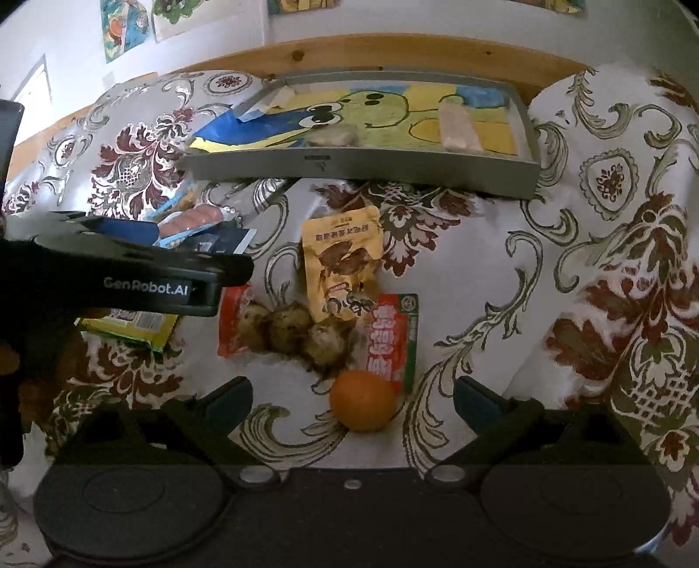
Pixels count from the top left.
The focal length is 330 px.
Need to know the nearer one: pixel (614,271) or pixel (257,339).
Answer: pixel (614,271)
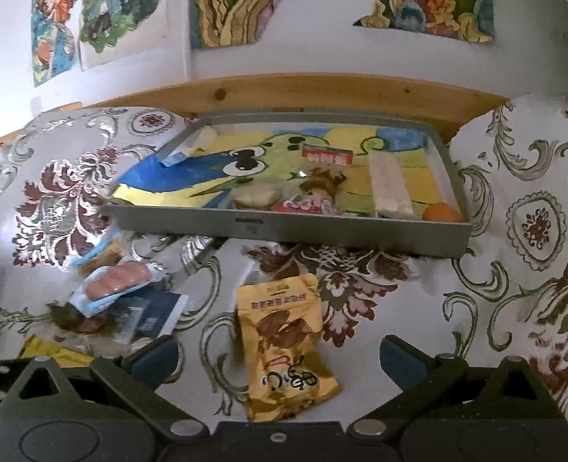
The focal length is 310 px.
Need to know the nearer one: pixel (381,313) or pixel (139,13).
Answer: pixel (381,313)
